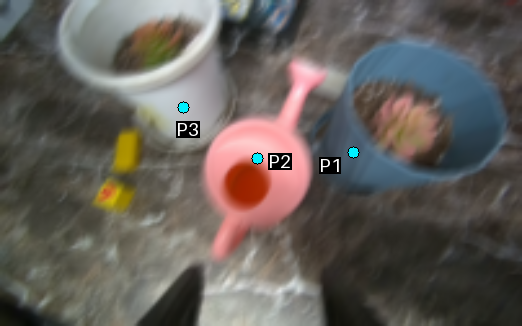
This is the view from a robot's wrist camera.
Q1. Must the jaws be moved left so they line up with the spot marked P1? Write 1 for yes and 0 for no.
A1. 0

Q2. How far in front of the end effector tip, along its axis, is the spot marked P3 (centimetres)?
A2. To be level with the spot marked P3, the gripper must still advance 16.7 centimetres.

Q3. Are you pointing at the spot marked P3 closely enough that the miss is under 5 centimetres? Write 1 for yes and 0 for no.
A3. 0

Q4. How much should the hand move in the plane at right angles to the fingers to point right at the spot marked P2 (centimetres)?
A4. In the plane normal to the approach direction, the tool must move to align with the spot marked P2 by 0.2 centimetres to the left and 2.6 centimetres up.

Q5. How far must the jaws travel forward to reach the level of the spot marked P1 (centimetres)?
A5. Ignoring sideways offset, the spot marked P1 is ahead of the fingertips along the gripper's pointing direction by 10.8 centimetres.

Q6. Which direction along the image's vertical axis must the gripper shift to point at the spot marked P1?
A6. To face the spot marked P1 head-on, the arm should shift in its camera frame up.

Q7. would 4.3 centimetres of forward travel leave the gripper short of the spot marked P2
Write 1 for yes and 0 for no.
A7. 1

